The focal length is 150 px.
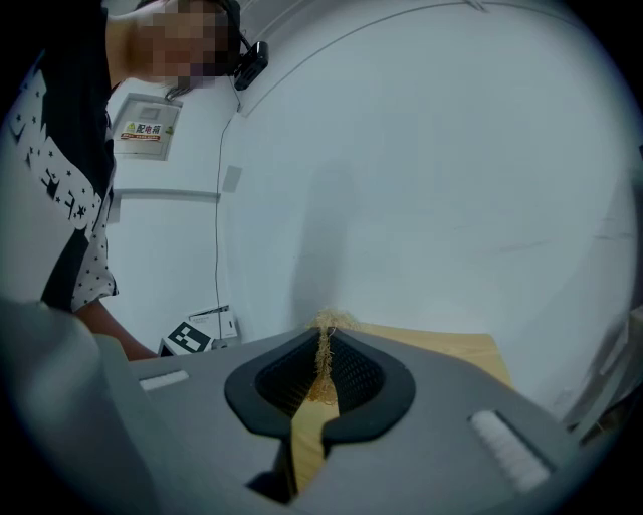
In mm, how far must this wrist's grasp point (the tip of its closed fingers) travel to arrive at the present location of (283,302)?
719

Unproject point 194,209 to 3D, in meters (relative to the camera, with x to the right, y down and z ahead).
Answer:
(-0.875, -0.297, 0.842)

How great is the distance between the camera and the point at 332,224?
21.73 inches

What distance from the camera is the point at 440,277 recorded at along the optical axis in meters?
0.356

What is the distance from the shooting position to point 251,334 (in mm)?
1110

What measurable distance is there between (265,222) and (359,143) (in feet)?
1.961

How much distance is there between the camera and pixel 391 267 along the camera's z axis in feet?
1.446

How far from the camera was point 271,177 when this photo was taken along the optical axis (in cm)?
74.4

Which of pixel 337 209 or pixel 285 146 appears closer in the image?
pixel 337 209

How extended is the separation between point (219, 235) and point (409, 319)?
3.987 ft

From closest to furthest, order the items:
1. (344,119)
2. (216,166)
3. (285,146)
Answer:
(344,119), (285,146), (216,166)

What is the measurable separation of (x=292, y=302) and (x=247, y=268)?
473mm

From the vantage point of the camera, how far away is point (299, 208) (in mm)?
640

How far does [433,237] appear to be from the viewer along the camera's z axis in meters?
0.360

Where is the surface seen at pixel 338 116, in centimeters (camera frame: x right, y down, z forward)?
(6.4, -54.2, 48.0)

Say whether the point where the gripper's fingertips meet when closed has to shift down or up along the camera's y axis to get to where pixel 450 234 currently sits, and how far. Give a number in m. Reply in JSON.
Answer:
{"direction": "up", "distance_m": 0.101}

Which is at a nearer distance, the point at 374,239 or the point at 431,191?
the point at 431,191

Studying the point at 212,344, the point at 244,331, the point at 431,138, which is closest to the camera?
the point at 212,344

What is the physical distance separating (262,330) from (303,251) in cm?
72.6

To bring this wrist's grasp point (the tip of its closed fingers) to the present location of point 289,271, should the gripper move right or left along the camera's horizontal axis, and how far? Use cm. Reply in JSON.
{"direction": "left", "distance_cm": 14.6}

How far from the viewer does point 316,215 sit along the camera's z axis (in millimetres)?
590

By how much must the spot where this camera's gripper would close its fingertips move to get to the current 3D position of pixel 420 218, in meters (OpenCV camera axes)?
(0.283, -0.148, 0.269)

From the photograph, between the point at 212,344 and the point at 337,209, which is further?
the point at 337,209

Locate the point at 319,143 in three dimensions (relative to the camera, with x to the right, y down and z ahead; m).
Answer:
(-0.008, -0.450, 0.546)

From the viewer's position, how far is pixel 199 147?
2.604ft

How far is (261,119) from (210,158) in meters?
0.470

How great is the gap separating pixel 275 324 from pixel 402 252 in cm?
79.9
